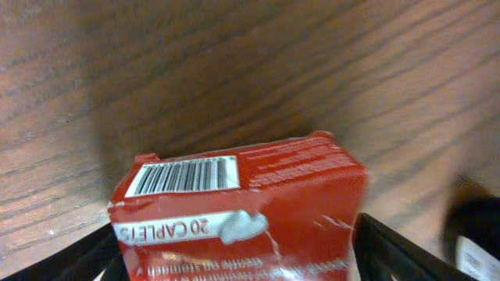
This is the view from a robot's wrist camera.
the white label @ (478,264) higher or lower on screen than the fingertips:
lower
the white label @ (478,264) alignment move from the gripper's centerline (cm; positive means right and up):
9.5, -1.9
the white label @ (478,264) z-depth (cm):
10.4
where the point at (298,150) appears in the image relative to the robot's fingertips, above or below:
above
